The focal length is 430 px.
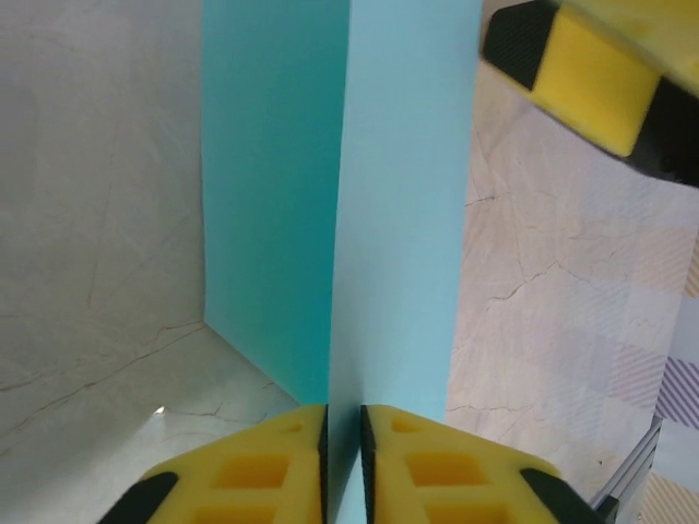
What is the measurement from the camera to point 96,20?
0.239 feet

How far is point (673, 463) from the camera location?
23.49 inches

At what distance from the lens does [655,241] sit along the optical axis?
1.214 ft

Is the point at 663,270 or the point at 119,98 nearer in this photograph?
the point at 119,98

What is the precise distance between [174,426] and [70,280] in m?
0.041

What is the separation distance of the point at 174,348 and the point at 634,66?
158 millimetres

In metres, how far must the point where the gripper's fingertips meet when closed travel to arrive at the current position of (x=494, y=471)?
0.038

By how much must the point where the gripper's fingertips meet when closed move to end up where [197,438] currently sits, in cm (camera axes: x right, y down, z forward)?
(-3.6, 0.7, 1.0)

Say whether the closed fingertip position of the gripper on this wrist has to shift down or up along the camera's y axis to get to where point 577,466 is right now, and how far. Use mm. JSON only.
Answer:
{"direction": "down", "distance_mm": 129}

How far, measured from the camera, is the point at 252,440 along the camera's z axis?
0.238 ft

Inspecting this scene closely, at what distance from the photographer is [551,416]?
0.899 feet

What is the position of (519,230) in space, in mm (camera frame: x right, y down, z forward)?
(79, -15, 193)

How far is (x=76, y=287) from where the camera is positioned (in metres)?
0.079

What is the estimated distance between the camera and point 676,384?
58.6 cm

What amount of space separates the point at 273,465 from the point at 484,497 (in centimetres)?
3.3

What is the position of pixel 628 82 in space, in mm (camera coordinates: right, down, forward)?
(91, -58, 136)

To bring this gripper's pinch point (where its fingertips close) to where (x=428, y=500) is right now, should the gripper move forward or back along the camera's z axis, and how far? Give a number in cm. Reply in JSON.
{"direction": "back", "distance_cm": 3.6}

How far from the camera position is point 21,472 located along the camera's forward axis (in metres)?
0.079

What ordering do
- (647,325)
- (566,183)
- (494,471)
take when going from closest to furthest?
(494,471) < (566,183) < (647,325)

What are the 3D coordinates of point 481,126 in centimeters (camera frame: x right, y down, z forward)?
(5.0, -5.0, 15.6)

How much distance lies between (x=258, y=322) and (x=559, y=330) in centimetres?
22.1

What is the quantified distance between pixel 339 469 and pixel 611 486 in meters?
0.504

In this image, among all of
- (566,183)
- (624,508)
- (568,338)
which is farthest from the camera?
(624,508)

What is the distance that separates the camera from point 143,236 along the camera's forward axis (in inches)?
3.36

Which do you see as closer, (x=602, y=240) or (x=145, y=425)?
(x=145, y=425)

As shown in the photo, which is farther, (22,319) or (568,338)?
(568,338)

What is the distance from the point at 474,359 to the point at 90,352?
153 mm
